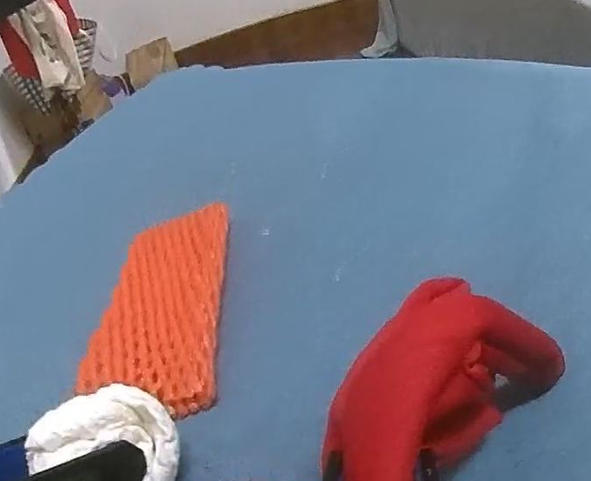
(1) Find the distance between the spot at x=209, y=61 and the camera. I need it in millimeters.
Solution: 2466 millimeters
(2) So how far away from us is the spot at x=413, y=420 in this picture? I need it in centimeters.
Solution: 11.1 centimeters
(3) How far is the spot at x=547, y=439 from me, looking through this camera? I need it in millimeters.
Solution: 152 millimeters
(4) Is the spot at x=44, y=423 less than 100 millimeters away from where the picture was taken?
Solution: no
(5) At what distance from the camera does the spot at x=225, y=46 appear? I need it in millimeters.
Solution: 2436 millimeters
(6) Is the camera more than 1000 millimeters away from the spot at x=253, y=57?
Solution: yes
